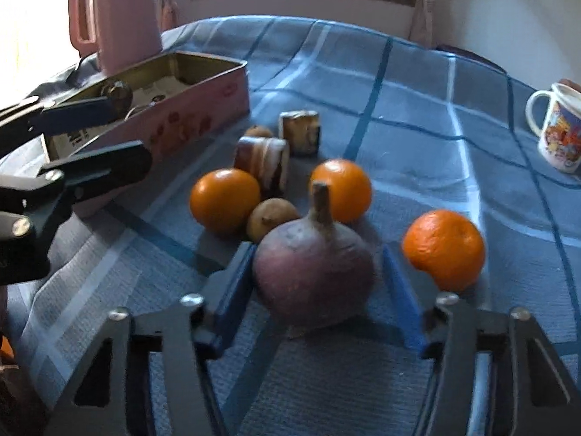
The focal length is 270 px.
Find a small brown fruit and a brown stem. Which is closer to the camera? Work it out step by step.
Small brown fruit: at (271, 217), depth ~ 13.0 cm
Brown stem: at (320, 206), depth ~ 10.0 cm
Comparison: 10.0 < 13.0
Answer: brown stem
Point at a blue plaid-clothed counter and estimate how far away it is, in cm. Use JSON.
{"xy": [415, 125], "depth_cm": 26.6}
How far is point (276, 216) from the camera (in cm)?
13.1
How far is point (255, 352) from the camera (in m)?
0.10
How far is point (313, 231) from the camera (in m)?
0.10
